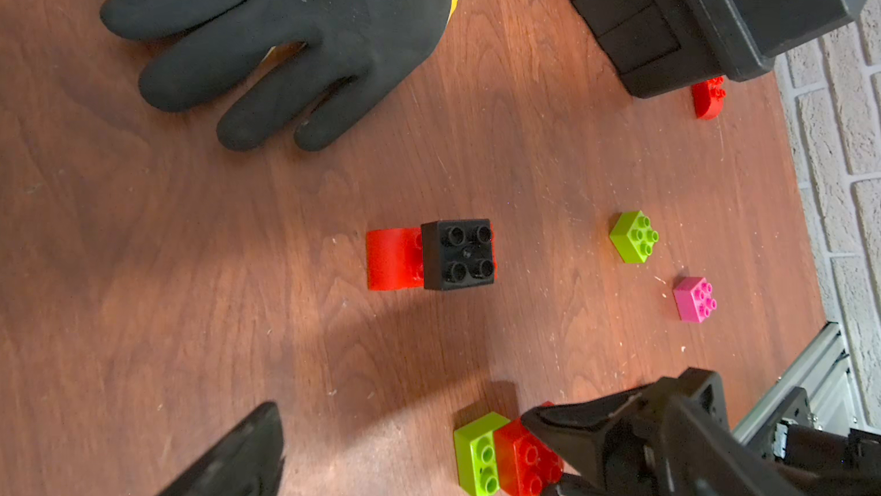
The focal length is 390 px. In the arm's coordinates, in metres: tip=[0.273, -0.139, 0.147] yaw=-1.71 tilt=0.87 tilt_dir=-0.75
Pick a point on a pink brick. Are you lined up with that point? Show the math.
Pink brick: pixel (694, 289)
Spot straight below the gripper: (333, 340)
Error right in the picture ≈ 0.346 m
Error up in the picture ≈ 0.018 m
Picture right, in the arm's axes = (cos(yaw), sin(yaw)) = (cos(-1.71), sin(-1.71)) = (-0.139, -0.990)
Picture up, in the arm's axes = (-sin(yaw), cos(yaw)) = (0.990, -0.139)
Move = error right × picture right + error up × picture up = 0.346 × (-0.139, -0.990) + 0.018 × (0.990, -0.139) = (-0.030, -0.345) m
New position = tip + move = (0.273, -0.139) + (-0.030, -0.345) = (0.243, -0.484) m
Length of the move = √((-0.030)² + (-0.345)²) = 0.346 m
Lined up (within 0.02 m)? 0.346 ≥ 0.02, so no
